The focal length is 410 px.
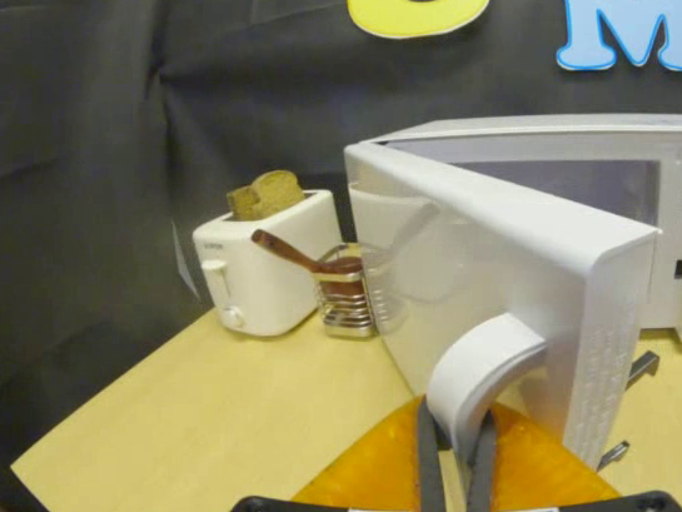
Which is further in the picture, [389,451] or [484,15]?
[484,15]

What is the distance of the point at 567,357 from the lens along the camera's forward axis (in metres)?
0.100

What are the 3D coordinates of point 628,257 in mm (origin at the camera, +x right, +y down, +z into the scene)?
(77, 2, 88)

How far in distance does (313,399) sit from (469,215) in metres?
0.343

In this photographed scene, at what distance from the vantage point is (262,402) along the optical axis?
42.2cm

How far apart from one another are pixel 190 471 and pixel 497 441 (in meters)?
0.354

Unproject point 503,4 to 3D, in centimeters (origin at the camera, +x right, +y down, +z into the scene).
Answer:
(27.0, -53.7, 56.2)

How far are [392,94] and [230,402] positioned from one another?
652mm

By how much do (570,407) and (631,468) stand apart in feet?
0.770

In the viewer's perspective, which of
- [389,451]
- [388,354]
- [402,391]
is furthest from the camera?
[388,354]

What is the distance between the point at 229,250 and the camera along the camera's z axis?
0.504 m

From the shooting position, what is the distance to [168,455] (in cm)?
34.9

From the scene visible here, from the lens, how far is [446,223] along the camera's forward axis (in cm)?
17.2

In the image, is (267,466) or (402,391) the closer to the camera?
(267,466)

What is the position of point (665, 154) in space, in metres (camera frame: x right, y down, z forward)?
(0.294, -0.105, 0.268)

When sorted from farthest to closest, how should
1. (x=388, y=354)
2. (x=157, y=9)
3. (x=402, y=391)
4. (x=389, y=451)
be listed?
(x=157, y=9)
(x=388, y=354)
(x=402, y=391)
(x=389, y=451)

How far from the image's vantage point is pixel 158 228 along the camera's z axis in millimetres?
900

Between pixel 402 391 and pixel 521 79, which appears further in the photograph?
pixel 521 79

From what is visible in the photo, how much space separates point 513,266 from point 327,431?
0.320 metres

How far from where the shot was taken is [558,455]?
8.8 centimetres

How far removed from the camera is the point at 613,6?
47.6 centimetres

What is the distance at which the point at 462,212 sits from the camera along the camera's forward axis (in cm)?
15.3

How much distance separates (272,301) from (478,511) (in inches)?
18.74
